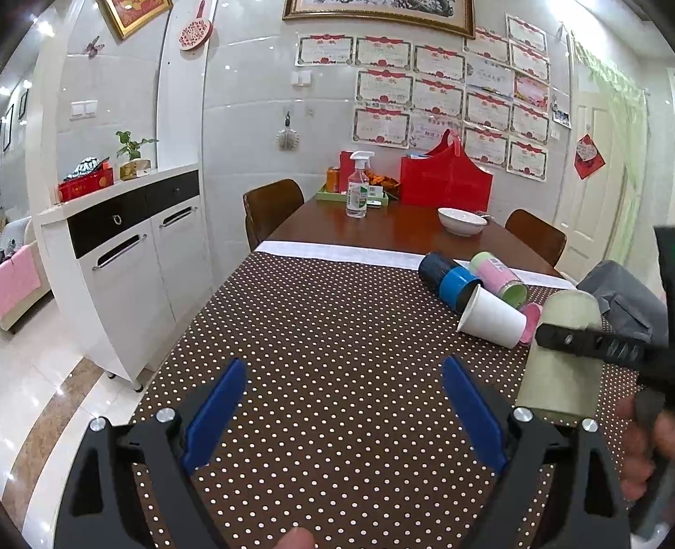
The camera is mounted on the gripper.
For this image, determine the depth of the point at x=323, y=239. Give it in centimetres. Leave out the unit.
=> 66.3
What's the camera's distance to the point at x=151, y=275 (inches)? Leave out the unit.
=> 41.3
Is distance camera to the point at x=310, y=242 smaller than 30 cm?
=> No.
